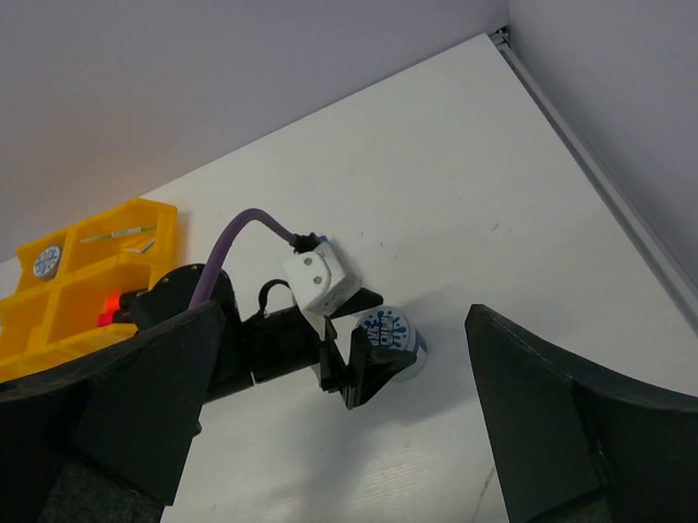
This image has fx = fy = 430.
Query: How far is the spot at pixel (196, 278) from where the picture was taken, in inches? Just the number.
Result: 12.1
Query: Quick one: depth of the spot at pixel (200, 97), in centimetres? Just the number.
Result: 70.4
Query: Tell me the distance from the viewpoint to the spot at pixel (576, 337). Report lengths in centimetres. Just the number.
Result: 43.9
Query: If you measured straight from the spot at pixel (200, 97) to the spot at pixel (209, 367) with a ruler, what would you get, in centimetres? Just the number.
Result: 67.5
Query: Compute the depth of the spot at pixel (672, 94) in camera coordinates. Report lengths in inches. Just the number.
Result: 14.8
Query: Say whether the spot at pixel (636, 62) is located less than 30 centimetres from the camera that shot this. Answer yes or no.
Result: No.
